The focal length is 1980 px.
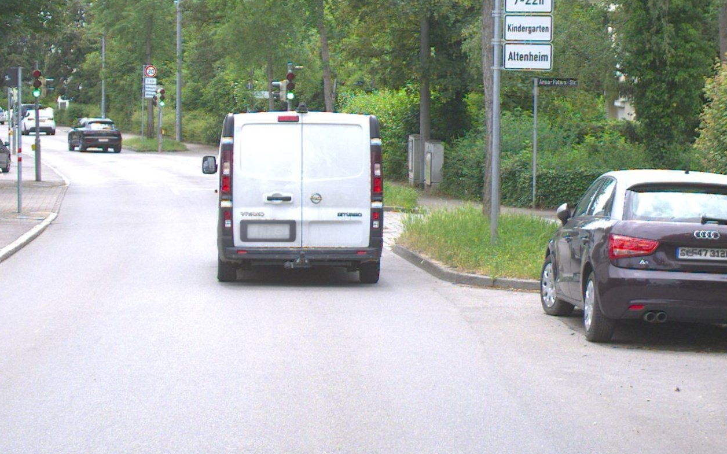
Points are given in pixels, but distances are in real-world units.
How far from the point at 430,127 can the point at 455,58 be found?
10.6 ft

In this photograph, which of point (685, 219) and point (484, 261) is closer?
point (685, 219)

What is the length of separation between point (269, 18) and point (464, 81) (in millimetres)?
12976

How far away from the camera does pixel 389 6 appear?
5507cm

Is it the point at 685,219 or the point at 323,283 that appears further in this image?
the point at 323,283

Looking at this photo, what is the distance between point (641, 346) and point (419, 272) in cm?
867

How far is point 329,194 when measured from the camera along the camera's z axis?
69.9 feet

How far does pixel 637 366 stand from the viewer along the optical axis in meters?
14.4

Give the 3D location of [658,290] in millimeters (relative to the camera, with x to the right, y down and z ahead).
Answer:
(2315, 497, 15563)

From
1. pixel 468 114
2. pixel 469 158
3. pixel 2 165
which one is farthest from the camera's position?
pixel 2 165

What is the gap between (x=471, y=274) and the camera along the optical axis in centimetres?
2280

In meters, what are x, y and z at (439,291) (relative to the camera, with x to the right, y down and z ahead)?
(0.83, 0.69, 21.61)

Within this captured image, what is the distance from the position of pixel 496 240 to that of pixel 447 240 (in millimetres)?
2170

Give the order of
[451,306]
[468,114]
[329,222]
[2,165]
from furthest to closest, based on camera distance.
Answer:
[2,165] → [468,114] → [329,222] → [451,306]

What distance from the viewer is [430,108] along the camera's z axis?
188ft

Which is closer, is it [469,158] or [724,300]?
[724,300]

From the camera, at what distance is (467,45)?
54.7 meters

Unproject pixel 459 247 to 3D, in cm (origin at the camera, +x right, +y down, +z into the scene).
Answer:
(121, 25, 2503)

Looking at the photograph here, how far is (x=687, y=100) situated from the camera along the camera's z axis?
43.4m

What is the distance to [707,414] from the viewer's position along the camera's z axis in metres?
11.7

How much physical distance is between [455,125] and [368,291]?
1412 inches

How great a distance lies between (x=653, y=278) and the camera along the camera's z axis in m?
15.7

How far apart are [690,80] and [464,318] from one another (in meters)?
26.3
